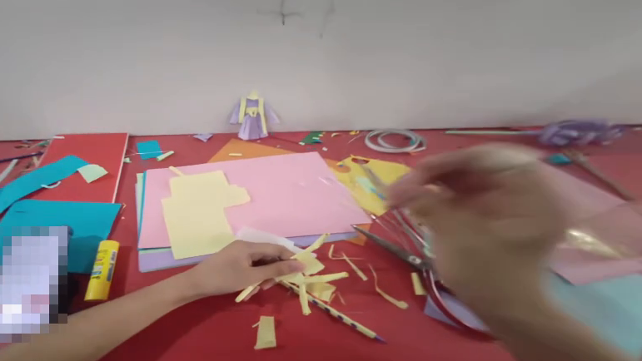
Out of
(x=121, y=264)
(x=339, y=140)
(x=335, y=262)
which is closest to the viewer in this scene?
(x=121, y=264)

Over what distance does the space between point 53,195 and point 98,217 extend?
0.339 ft

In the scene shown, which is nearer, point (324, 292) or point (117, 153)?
point (324, 292)

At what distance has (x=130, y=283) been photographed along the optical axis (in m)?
0.242

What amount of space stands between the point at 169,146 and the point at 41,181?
0.246 m

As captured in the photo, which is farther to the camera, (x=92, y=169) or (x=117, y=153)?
(x=117, y=153)

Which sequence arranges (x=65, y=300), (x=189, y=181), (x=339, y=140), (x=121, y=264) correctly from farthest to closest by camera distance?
1. (x=339, y=140)
2. (x=189, y=181)
3. (x=121, y=264)
4. (x=65, y=300)

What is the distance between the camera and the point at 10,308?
0.495 ft

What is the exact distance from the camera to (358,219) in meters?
0.418

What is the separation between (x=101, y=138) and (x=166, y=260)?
0.393 meters

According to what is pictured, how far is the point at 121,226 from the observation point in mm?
299

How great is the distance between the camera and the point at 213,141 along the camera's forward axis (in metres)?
0.514

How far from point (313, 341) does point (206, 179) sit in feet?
1.065

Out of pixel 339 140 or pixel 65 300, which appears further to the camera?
pixel 339 140

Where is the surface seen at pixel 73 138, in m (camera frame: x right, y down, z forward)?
(-0.483, -0.132, 0.416)

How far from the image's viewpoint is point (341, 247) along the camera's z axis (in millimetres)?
369

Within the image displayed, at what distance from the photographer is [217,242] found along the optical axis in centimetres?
31.7

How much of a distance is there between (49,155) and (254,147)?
1.290 feet

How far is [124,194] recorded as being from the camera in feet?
1.142

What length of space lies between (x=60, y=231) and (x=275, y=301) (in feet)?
0.967

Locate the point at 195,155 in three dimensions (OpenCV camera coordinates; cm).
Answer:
(-22.3, -7.1, 46.1)

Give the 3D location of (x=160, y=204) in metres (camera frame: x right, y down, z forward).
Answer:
(-0.233, 0.041, 0.346)

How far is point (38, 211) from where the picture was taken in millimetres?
262
